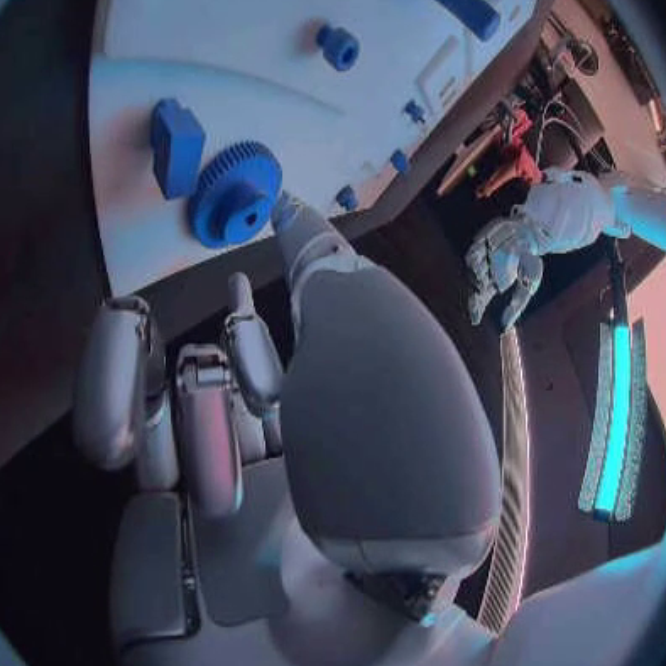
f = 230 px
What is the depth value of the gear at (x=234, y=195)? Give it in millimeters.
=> About 102mm.
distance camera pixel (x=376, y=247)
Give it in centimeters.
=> About 123.8cm.
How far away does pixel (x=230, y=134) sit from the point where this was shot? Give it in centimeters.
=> About 8.5cm.
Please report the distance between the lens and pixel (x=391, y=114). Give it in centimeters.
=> About 17.3cm.
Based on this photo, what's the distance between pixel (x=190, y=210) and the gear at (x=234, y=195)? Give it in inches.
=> About 1.1in.
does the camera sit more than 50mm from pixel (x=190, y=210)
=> Yes.
